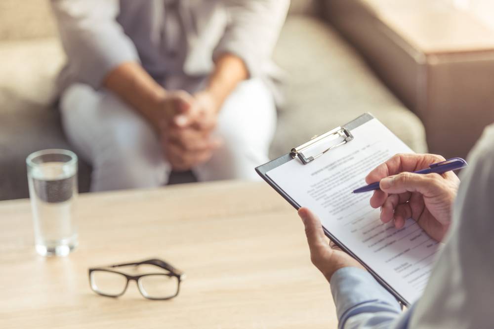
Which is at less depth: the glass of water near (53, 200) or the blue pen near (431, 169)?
blue pen
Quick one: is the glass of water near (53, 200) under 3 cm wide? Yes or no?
No
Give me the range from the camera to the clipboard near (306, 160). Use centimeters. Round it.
118
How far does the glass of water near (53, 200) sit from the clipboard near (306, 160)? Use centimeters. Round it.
42
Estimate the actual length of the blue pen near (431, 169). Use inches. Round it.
5
